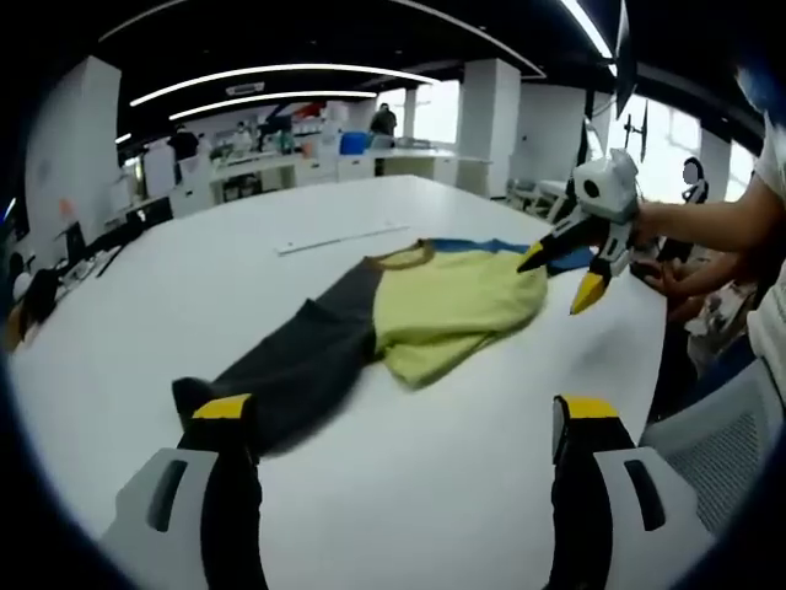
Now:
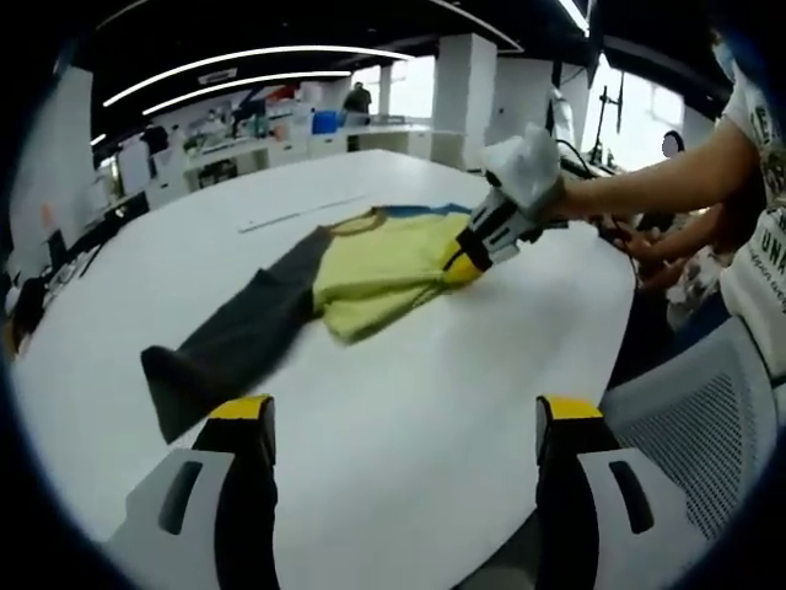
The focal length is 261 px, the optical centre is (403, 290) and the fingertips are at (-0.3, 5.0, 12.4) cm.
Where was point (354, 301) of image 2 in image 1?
[418, 346]
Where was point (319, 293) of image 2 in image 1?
[383, 335]
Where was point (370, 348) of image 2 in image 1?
[435, 394]
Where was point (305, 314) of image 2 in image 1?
[365, 356]
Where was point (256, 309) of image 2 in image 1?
[308, 345]
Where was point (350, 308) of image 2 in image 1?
[415, 352]
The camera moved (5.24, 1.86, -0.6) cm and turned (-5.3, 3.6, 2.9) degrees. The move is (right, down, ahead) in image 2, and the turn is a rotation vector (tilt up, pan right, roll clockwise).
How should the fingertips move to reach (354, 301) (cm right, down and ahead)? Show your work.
Same point in image 1: (418, 346)
Lens distortion: small
Without the rotation = (418, 346) rotated by (5.3, -3.6, -2.9) degrees = (404, 321)
Parallax in x = 404 - 354 = 50 px
Pixels from centre = 404 - 403 = 1 px
Depth = (focal length · move right - pixels from centre · move ahead) / parallax = (261 · 5.24 - 1 · (-0.6)) / 50 = (1367.64 - (-0.6)) / 50 = 1368.24 / 50 = 27.4 cm
Right of the camera = (x - centre x) · depth / focal length = (354 - 403) · 27.4 / 261 = -5.1 cm
Down from the camera = (y - centre y) · depth / focal length = (301 - 290) · 27.4 / 261 = 1.2 cm
Offset = (right, down, depth) - fingertips = (-5.1, 1.2, 27.4) - (-0.3, 5.0, 12.4) = (-4.8, -3.8, 15.0) cm
Between the fingers? no
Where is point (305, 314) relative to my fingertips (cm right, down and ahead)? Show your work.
Same point in image 1: (365, 356)
Lens distortion: too large to triangulate
Depth ≈ 26.1 cm
Right of the camera ≈ -10.4 cm
Down from the camera ≈ 2.5 cm
Offset = (right, down, depth) - fingertips = (-10.4, 2.5, 26.1) - (-0.3, 5.0, 12.4) = (-10.1, -2.5, 13.7) cm
Between the fingers? no
